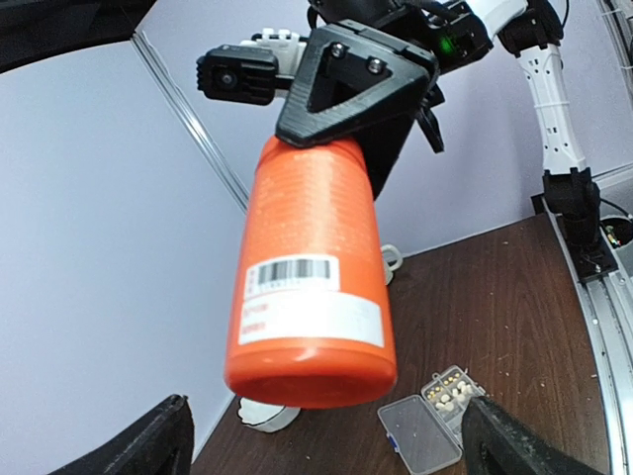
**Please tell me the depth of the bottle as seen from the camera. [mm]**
79 mm

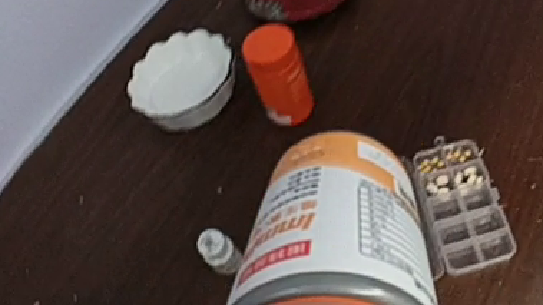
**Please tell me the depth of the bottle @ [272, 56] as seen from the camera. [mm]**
455 mm

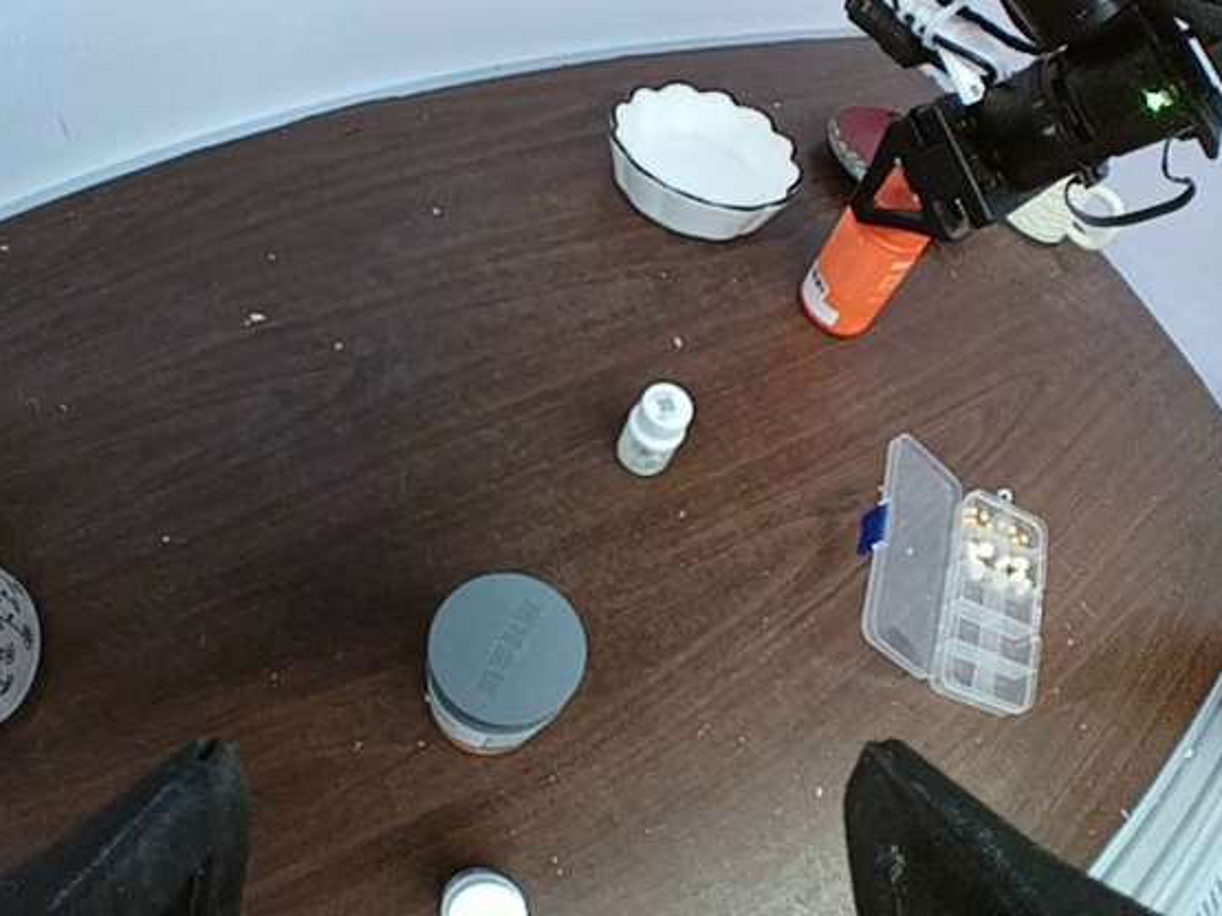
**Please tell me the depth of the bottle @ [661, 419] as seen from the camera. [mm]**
354 mm

